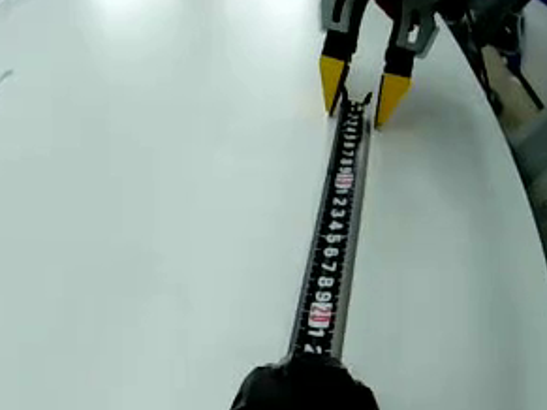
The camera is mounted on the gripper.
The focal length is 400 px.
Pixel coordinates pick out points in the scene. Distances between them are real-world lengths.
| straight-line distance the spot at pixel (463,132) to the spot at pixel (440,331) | 216 mm |
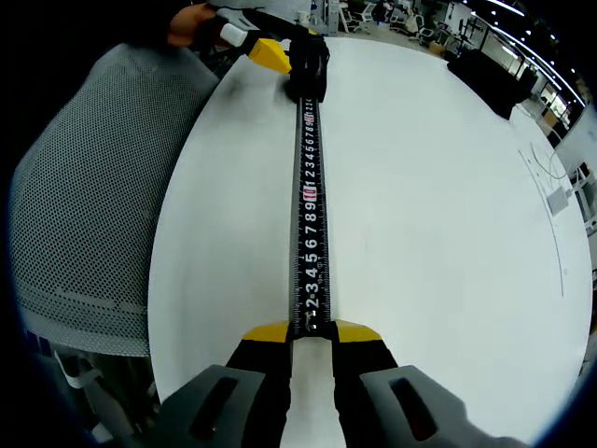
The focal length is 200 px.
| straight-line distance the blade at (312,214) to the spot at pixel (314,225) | 9 mm |
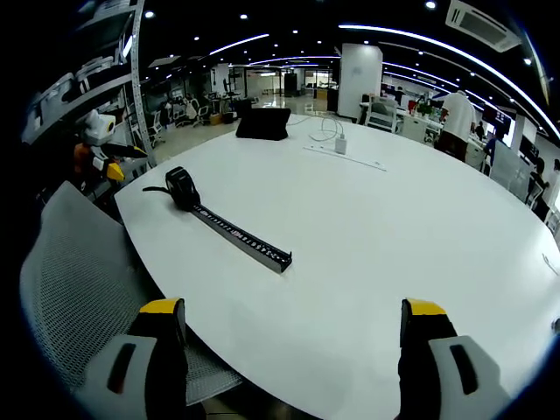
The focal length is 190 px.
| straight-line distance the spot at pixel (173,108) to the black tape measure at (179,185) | 5792 mm |
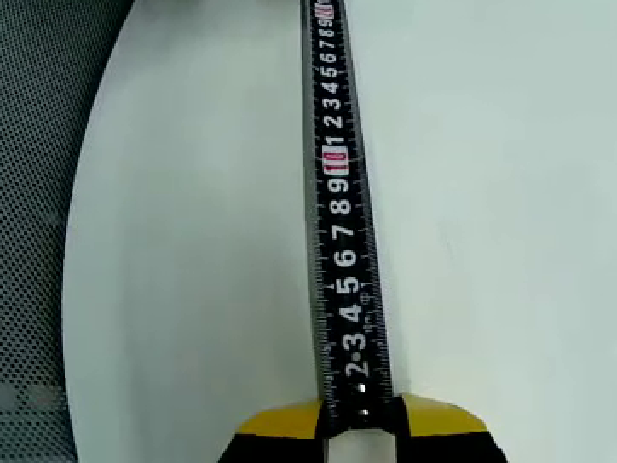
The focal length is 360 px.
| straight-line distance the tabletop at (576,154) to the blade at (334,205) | 117 mm |
